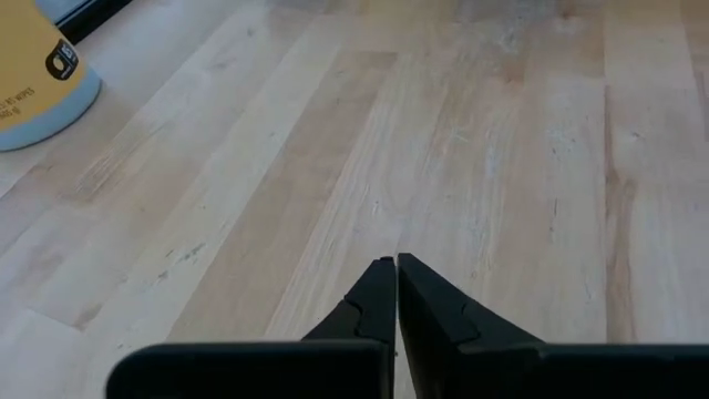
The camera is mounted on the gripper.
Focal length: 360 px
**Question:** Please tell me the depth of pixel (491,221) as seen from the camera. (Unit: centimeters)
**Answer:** Depth: 18.0 cm.

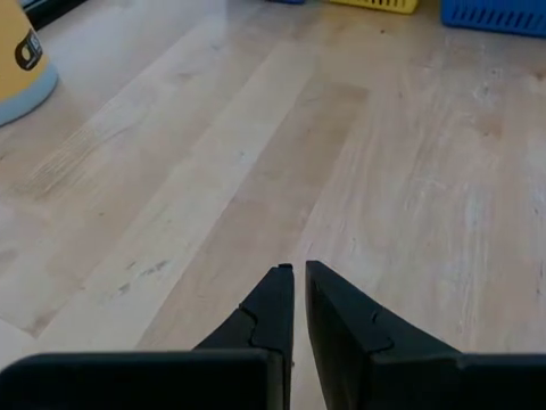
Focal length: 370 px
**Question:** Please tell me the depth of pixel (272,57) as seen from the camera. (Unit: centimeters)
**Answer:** Depth: 31.8 cm.

